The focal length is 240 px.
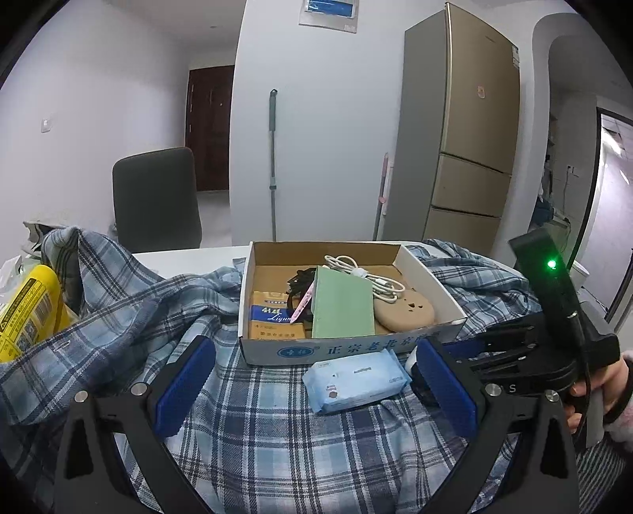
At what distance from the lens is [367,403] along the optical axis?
0.608 ft

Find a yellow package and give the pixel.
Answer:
[28,313]

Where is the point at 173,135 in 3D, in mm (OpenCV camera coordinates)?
(-2063, -1915, 2709)

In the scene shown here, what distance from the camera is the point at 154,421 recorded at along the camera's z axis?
53 millimetres

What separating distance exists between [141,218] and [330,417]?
96.3 cm

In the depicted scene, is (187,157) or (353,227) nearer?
(187,157)

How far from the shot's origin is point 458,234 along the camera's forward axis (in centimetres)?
106.5

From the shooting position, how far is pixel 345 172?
133.2 centimetres

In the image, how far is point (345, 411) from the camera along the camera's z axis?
0.178m

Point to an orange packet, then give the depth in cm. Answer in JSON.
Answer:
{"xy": [273, 316], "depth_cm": 24.3}

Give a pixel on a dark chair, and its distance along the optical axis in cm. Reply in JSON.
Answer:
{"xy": [154, 202], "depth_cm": 76.5}

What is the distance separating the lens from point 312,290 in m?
0.265

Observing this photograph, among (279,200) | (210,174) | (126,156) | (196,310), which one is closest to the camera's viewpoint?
(196,310)

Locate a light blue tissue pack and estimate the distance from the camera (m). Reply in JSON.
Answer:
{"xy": [355, 379], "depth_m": 0.179}

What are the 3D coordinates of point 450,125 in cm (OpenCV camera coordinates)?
(56.8, -59.8, 78.7)

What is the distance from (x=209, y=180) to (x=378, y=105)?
3.172 metres

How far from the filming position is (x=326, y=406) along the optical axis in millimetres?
166

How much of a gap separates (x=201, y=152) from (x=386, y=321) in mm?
4009

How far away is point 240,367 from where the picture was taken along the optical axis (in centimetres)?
20.9

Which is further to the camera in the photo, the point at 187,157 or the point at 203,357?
the point at 187,157

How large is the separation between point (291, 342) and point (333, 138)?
4.243ft
